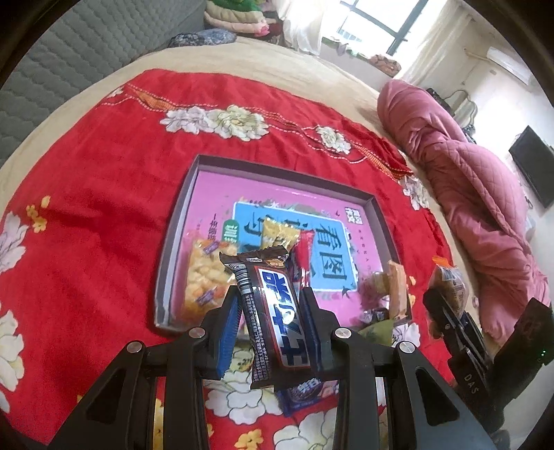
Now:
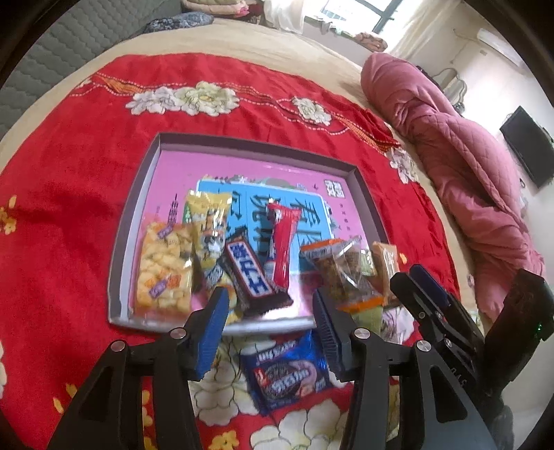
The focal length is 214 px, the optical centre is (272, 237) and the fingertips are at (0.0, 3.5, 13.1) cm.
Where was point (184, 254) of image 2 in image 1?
[227, 269]
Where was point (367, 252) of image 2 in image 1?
[381, 274]
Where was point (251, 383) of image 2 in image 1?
[278, 385]
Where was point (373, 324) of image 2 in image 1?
[385, 337]
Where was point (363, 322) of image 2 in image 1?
[375, 335]
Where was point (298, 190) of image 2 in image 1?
[322, 216]
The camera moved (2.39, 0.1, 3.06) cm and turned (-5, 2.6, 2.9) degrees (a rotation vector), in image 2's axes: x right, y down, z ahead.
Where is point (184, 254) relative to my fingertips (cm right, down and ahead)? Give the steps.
Same point in image 1: (227, 269)
Lens distortion: too large to triangulate
Depth ≈ 16.6 cm
Right of the camera ≈ -7.3 cm
Down from the camera ≈ 1.4 cm
Offset = (right, down, depth) − fingertips = (-7.3, 1.4, 16.6) − (0.0, 3.5, 13.1) = (-7.3, -2.1, 3.5) cm
Between the fingers? no
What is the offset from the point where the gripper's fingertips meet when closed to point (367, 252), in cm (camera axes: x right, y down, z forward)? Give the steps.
Same point in image 1: (381, 274)
Lens distortion: too large to triangulate
Depth ≈ 24.3 cm
Right of the camera ≈ 11.6 cm
Down from the camera ≈ 1.9 cm
Offset = (right, down, depth) − fingertips = (11.6, 1.9, 24.3) − (0.0, 3.5, 13.1) = (11.6, -1.6, 11.2) cm
Between the fingers? no
